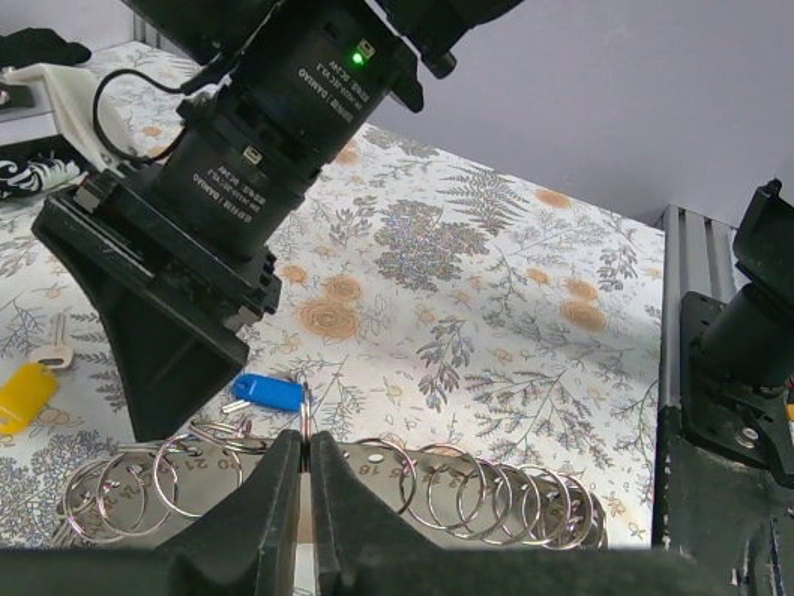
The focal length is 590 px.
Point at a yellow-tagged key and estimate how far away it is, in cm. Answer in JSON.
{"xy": [29, 391], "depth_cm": 31.5}
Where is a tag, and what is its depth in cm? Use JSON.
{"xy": [275, 394], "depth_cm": 35.1}
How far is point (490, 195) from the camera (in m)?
0.612
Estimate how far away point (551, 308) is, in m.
0.478
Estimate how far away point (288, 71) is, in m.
0.217
